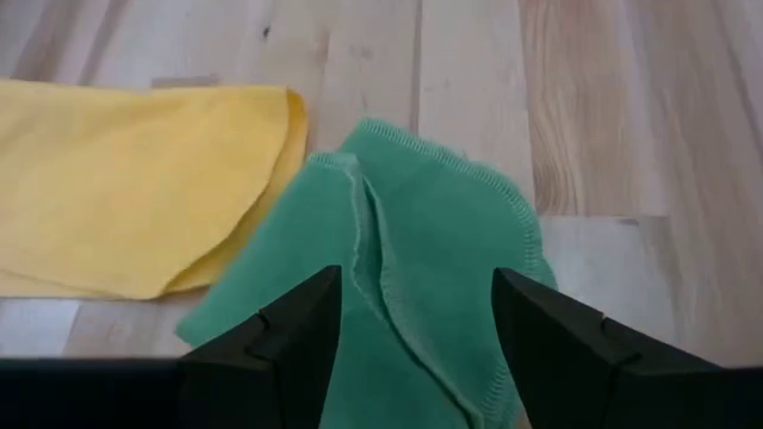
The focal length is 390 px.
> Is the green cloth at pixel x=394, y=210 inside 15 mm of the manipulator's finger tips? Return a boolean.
False
